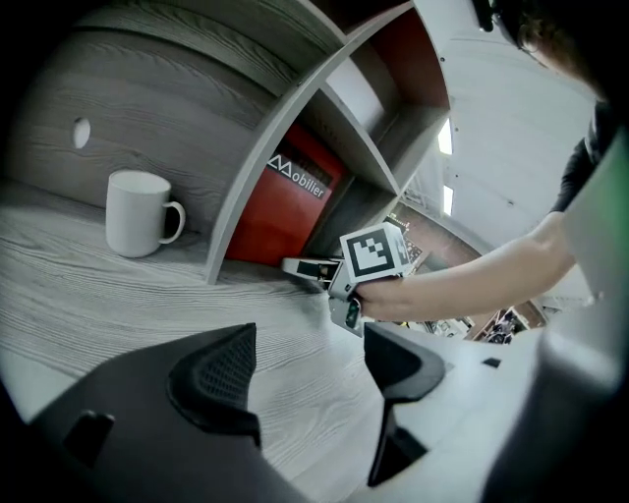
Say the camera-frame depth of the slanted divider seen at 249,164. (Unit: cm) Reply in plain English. 14 cm from the camera.
